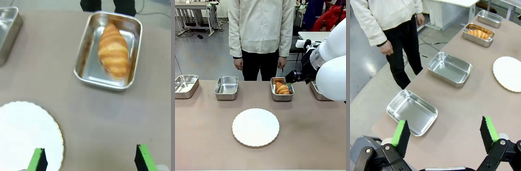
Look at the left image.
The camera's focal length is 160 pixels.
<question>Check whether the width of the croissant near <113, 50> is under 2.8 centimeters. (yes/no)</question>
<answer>no</answer>
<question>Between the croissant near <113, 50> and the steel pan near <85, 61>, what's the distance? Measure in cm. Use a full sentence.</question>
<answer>The 3D distance between the croissant near <113, 50> and the steel pan near <85, 61> comes to 7.4 centimeters.</answer>
